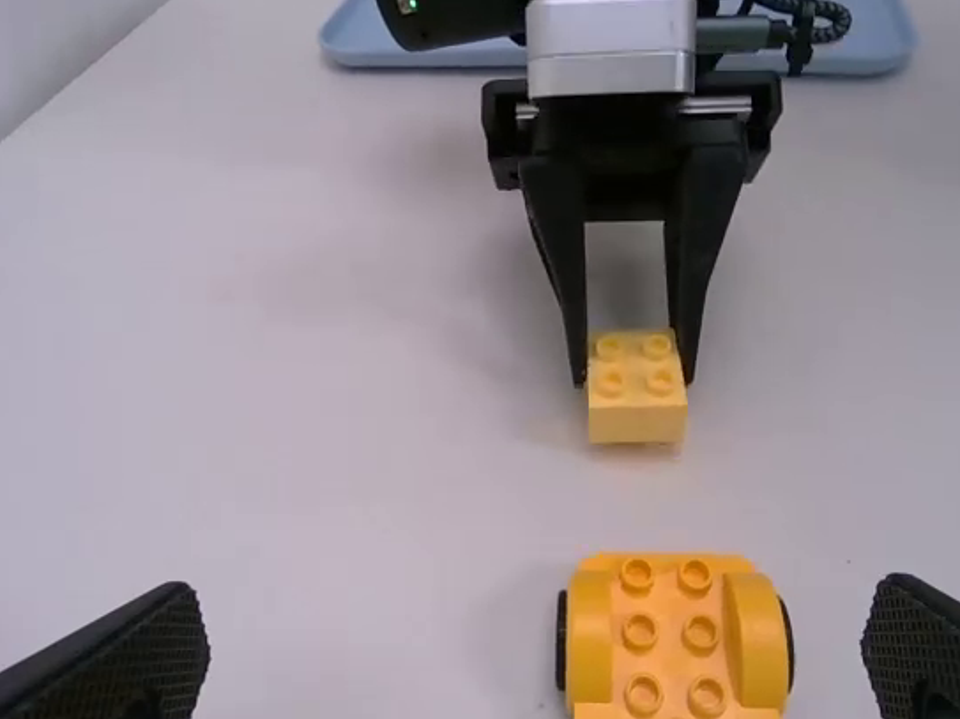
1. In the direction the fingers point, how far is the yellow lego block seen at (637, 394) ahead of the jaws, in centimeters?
13.3 cm
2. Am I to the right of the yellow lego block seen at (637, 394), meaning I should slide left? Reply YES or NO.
NO
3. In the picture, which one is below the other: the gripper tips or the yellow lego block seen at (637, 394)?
the gripper tips
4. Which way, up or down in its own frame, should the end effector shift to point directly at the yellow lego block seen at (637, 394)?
down
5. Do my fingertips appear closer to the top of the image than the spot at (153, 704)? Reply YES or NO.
YES
